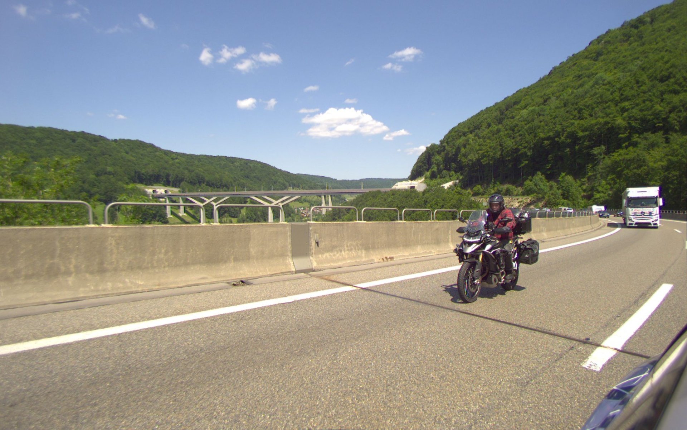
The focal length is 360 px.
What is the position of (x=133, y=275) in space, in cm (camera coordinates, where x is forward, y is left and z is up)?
(634, 367, -111)

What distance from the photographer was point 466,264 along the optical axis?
234 inches

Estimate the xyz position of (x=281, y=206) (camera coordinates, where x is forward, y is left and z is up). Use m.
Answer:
(8.53, 1.39, 0.11)

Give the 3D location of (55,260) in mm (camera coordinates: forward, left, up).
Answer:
(5714, 4562, -762)

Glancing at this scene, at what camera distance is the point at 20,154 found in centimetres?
1470

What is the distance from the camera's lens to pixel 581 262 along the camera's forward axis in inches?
407

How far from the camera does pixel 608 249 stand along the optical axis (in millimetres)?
14229

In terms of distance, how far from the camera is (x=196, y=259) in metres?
7.13

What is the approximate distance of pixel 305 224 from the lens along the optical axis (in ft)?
29.1

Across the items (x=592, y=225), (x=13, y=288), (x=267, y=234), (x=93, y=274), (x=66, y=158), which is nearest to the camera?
(x=13, y=288)

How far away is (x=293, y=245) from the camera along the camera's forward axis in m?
8.60

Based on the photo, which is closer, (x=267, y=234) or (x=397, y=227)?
(x=267, y=234)

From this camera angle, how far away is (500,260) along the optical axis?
5.99 metres

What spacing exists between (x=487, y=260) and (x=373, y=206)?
15.5ft

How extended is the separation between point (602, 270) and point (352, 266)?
20.7ft

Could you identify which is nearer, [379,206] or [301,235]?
[301,235]

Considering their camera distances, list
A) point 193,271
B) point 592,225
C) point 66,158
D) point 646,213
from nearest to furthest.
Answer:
1. point 193,271
2. point 66,158
3. point 592,225
4. point 646,213

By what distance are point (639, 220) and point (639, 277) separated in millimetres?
35323

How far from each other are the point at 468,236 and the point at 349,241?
4.16 m

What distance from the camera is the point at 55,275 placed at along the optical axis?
5704mm

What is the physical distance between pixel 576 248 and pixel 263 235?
43.3 ft

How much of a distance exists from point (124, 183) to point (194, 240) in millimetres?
19971

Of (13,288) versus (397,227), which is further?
(397,227)
